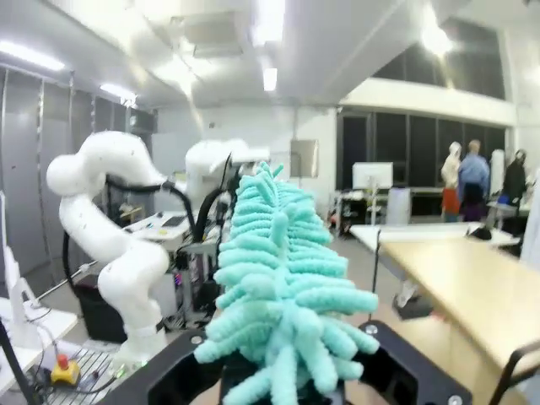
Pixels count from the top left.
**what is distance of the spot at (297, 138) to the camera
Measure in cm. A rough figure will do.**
608 cm.

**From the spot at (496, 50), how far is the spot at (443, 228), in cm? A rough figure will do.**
658 cm.

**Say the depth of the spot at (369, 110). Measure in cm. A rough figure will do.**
608 cm.

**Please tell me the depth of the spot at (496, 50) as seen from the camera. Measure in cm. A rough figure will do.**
513 cm.

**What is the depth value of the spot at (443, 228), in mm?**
2073 mm.

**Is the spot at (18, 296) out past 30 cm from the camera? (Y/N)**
Y.

